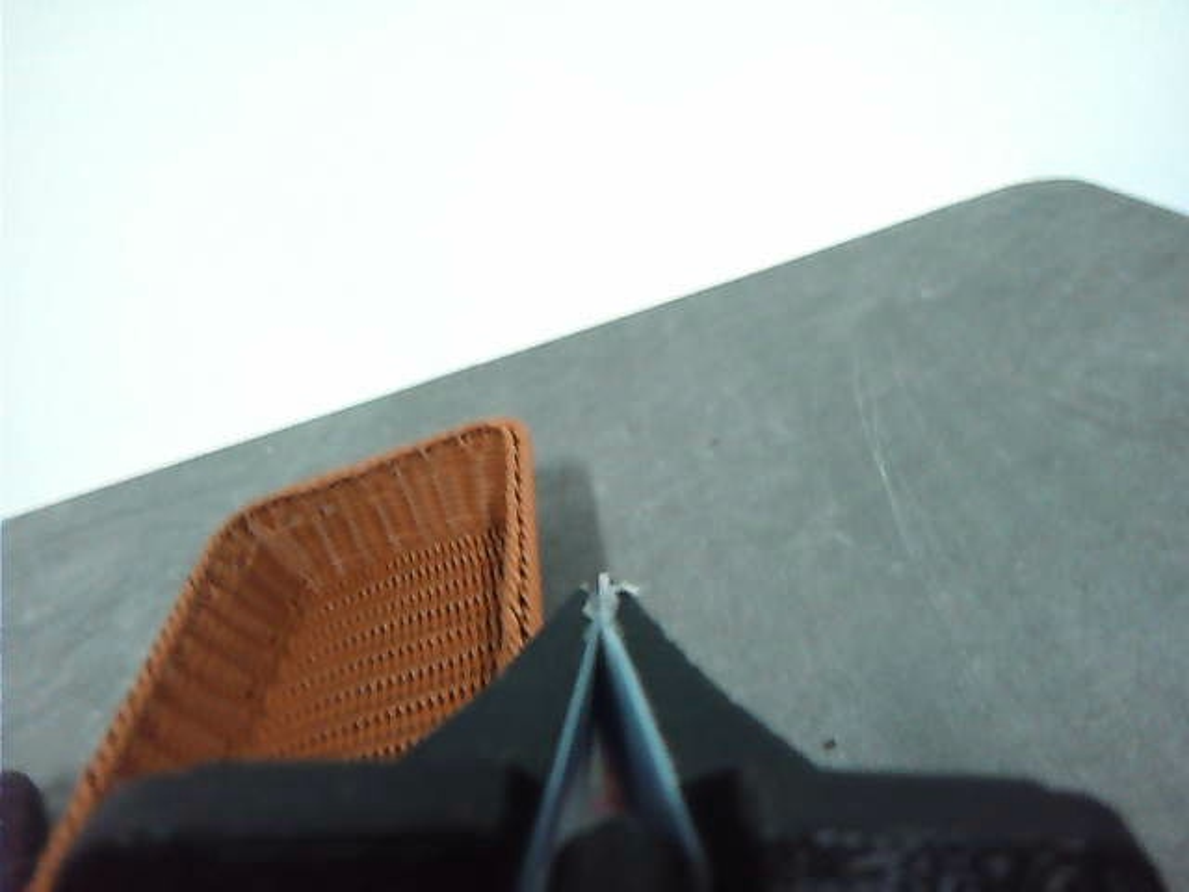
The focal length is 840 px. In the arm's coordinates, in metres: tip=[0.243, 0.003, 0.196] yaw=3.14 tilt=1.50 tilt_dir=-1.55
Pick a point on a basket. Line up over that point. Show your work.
Basket: pixel (353, 614)
Spot straight below the gripper: below the image
Offset right in the image ≈ -0.195 m
Offset up in the image ≈ 0.275 m
Image right, in the arm's axes = (cos(yaw), sin(yaw)) = (cos(3.14), sin(3.14)) = (-1.000, 0.002)
Image up, in the arm's axes = (-sin(yaw), cos(yaw)) = (-0.002, -1.000)
Move = offset right × image right + offset up × image up = -0.195 × (-1.000, 0.002) + 0.275 × (-0.002, -1.000) = (0.194, -0.275) m
Target = tip + move = (0.243, 0.003) + (0.194, -0.275) = (0.437, -0.272) m
Length of the move = √(0.194² + (-0.275)²) = 0.337 m
Already lined up (within 0.02 m)? 0.337 ≥ 0.02, so no
